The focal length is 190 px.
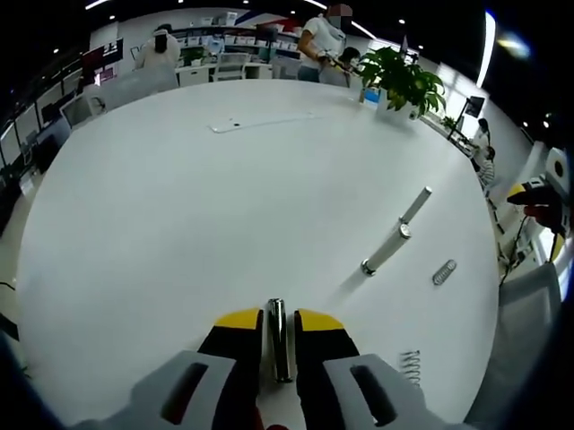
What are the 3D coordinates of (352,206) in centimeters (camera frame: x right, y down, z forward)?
(8.0, -2.0, 20.8)

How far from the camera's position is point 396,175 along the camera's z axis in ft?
0.944

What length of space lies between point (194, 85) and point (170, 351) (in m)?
0.920

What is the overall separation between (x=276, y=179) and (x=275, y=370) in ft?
0.622

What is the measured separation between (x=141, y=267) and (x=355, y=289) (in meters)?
0.180

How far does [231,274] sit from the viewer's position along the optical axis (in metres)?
0.137

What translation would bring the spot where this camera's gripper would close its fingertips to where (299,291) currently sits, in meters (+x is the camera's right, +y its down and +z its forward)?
(0.009, -0.007, 0.021)

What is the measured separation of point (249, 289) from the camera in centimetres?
13.2

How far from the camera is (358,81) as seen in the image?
0.617 m

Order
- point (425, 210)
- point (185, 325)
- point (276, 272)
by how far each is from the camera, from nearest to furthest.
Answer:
point (185, 325)
point (276, 272)
point (425, 210)

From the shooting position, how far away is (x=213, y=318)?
0.113 meters

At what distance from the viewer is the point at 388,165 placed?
1.007ft

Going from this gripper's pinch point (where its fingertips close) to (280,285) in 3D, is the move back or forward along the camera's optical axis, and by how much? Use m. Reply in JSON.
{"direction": "forward", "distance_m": 0.022}

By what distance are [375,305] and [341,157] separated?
0.230 meters

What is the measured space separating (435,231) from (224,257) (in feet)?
0.907

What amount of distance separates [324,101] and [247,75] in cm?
273.4

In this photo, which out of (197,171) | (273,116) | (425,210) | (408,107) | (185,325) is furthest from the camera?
(408,107)

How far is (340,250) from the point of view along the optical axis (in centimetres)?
16.6

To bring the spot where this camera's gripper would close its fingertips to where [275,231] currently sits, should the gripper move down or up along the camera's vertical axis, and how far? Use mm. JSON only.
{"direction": "up", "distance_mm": 52}

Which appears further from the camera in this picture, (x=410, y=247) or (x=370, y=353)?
(x=410, y=247)

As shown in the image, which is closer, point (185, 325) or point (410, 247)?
point (185, 325)

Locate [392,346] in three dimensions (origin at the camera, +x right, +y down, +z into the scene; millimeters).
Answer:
(90, 100, 111)

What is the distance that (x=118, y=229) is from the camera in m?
0.139

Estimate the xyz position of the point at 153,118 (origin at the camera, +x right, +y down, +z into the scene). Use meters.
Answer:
(-0.307, -0.251, 0.324)

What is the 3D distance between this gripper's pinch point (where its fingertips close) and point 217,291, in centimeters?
5.3

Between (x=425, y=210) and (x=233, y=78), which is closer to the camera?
(x=425, y=210)

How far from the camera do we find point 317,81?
1089mm
